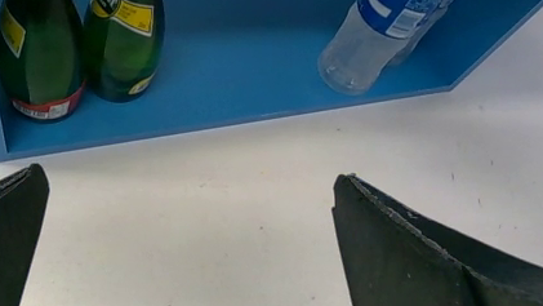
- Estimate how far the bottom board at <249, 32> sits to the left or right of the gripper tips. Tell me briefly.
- Roughly 47 mm right.
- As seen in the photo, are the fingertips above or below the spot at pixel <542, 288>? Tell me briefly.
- The fingertips appear above the spot at pixel <542, 288> in the photo.
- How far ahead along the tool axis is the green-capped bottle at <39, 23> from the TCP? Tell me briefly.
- Still 191 mm.
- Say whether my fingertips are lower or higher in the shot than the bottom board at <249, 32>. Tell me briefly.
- In the shot, the fingertips appear lower than the bottom board at <249, 32>.
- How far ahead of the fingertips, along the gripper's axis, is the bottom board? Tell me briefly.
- Around 354 mm forward.
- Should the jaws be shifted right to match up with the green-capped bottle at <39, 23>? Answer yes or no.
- No.
